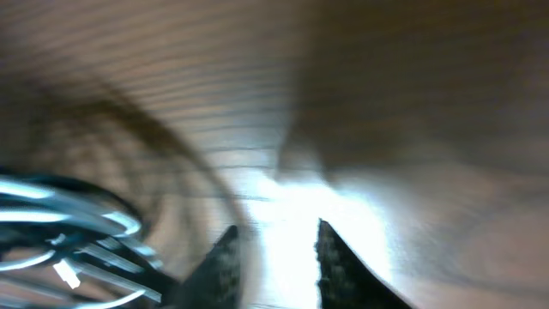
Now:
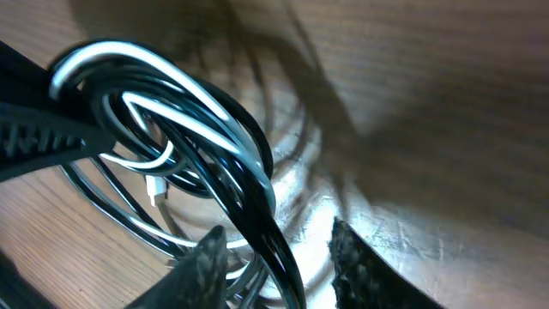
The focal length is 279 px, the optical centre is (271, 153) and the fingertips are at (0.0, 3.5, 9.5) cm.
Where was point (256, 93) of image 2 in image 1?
[107, 152]
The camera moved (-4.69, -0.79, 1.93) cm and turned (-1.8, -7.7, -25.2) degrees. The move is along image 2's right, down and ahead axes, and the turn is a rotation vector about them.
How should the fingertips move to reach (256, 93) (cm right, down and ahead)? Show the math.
Same point in image 1: (107, 152)
Lens distortion: small
Corrected for the turn = (107, 152) rotated by (1.8, 7.7, 25.2) degrees = (169, 86)
Shift in x = 169 - 256 = -87 px
Pixels from centre = 169 - 271 = -102 px
Depth = (focal length · move right - pixels from centre · move ahead) / shift = (279 · (-4.69) - (-102) · 1.93) / (-87) = (-1308.51 - (-196.86)) / (-87) = -1111.65 / (-87) = 12.8 cm
Right of the camera = (x - centre x) · depth / focal length = (256 - 271) · 12.8 / 279 = -0.7 cm
Down from the camera = (y - centre y) · depth / focal length = (93 - 153) · 12.8 / 279 = -2.8 cm
Offset = (right, down, depth) - fingertips = (-0.7, -2.8, 12.8) - (0.0, 3.5, 9.5) = (-0.7, -6.3, 3.3) cm
Between the fingers? no
